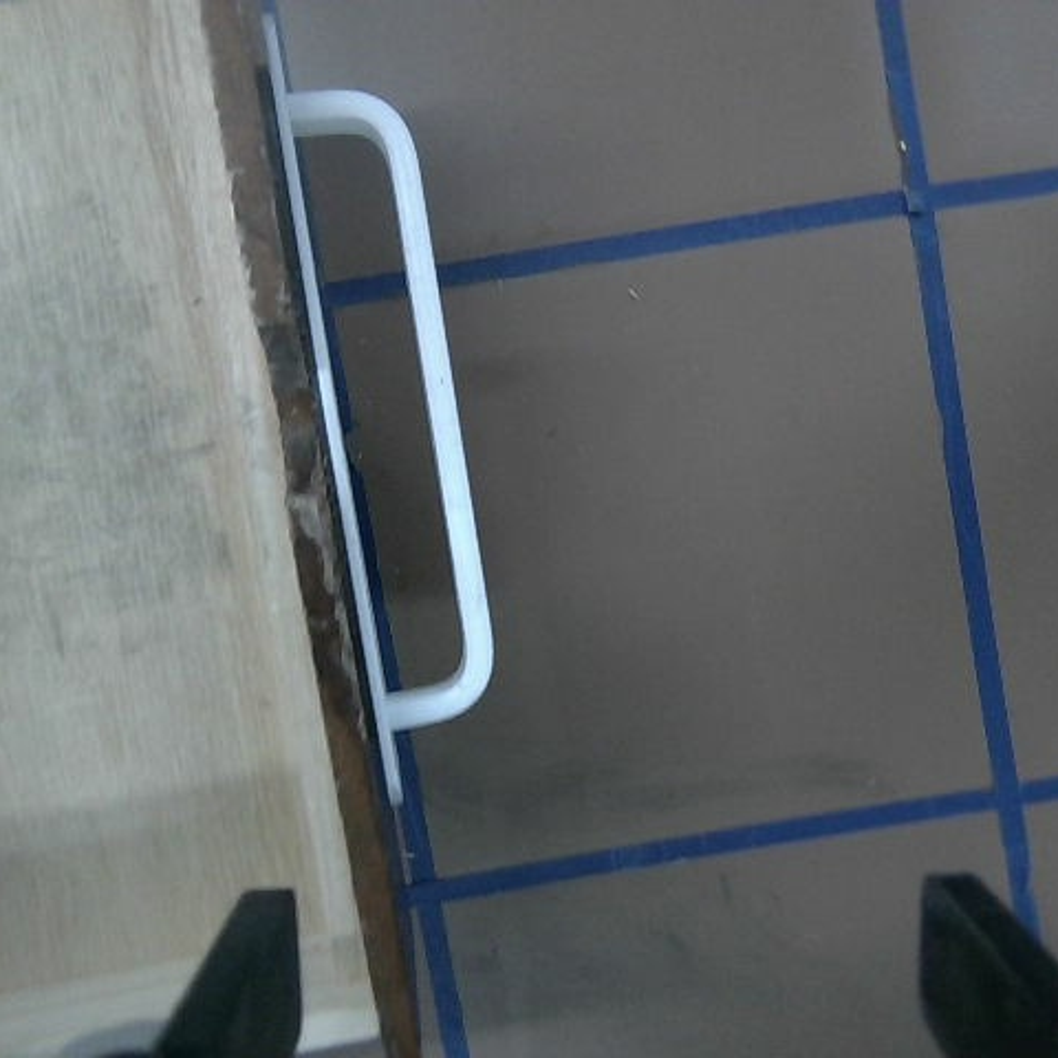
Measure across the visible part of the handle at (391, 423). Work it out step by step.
Physical size ≈ 16.3 cm
Opposite edges: (340, 90), (438, 721)
Size in the image = √((438 - 340)² + (721 - 90)²) = 639 px
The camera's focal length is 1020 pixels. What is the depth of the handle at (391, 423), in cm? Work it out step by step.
Distance = focal length · physical size / size in the image = 1020 · 16.3 / 639 = 26.0 cm
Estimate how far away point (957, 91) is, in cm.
39.6
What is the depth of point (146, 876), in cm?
29.6
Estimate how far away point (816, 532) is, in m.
0.405
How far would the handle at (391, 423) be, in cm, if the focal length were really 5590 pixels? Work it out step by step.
Distance = focal length · physical size / size in the image = 5590 · 16.3 / 639 = 142.6 cm
